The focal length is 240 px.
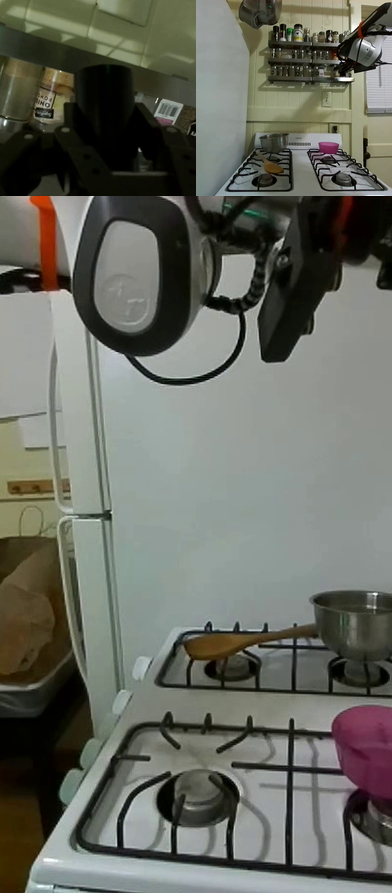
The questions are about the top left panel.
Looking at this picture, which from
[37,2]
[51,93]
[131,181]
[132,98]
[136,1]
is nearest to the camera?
[131,181]

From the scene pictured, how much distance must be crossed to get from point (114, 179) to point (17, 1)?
0.26 metres

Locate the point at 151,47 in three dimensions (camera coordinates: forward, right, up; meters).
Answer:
(0.351, 0.072, 0.070)

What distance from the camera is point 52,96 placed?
25.7 cm

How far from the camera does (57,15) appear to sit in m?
0.30

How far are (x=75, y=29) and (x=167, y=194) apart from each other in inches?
9.97

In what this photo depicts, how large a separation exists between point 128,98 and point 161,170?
46mm

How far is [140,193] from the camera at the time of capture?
90 millimetres

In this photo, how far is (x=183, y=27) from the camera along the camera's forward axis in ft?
1.20

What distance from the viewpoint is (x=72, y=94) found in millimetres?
268

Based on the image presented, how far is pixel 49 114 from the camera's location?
25.8cm

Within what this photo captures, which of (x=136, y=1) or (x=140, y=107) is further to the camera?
(x=136, y=1)

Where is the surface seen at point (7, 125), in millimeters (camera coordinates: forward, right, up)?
(245, -94, -28)

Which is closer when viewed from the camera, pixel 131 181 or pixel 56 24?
pixel 131 181

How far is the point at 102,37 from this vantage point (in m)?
0.32

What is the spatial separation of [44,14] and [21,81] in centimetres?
9.6

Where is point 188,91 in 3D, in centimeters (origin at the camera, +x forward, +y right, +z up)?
(27.2, 9.1, 0.7)

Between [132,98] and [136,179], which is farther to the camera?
[132,98]

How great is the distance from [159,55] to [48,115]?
0.18 meters

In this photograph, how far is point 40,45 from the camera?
20.9 cm

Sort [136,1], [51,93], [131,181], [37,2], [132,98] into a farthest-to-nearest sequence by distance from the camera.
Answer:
[136,1] → [37,2] → [51,93] → [132,98] → [131,181]

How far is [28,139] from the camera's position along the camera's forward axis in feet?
0.36
